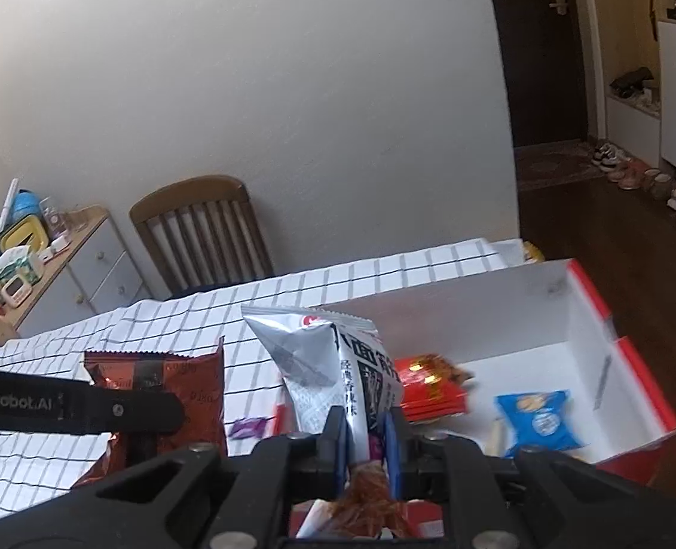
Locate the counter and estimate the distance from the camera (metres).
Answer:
(376, 270), 0.618 metres

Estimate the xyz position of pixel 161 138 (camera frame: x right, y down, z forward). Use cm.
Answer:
(-50.6, -39.4, 116.7)

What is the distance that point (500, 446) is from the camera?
0.332 meters

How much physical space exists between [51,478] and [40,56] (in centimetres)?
119.1

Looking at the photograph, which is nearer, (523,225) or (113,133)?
(113,133)

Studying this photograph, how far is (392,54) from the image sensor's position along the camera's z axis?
1057 millimetres

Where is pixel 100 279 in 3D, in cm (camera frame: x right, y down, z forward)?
(-69.2, 0.2, 116.5)

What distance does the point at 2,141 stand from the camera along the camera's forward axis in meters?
1.118

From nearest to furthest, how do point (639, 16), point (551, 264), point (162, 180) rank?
1. point (551, 264)
2. point (162, 180)
3. point (639, 16)

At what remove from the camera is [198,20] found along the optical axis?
996 mm

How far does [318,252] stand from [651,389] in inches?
46.39

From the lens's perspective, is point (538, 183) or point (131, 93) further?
point (538, 183)

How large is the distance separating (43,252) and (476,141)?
1263 millimetres

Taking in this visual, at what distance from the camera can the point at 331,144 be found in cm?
119.3

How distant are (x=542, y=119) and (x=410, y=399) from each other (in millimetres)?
2745

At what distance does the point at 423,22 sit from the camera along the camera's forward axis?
1.010 m

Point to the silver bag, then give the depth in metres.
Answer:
[335, 377], 0.128 metres

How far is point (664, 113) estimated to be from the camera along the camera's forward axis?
1696mm

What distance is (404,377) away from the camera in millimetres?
351
